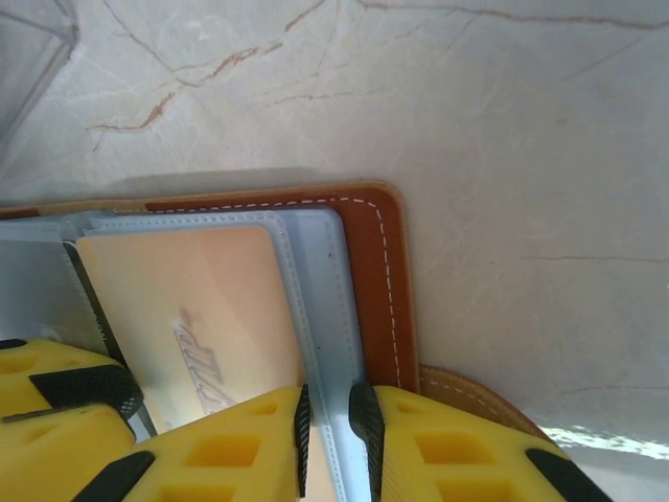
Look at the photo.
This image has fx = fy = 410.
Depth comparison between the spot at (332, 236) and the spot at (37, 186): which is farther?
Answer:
The spot at (37, 186).
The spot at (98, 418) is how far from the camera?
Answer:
9.2 centimeters.
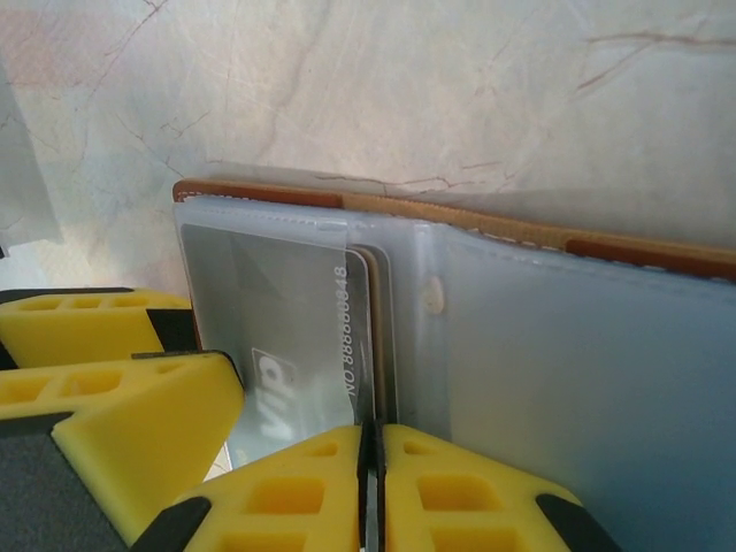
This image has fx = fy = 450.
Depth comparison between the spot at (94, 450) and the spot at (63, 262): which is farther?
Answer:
The spot at (63, 262).
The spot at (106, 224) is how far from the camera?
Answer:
18.1 centimeters.
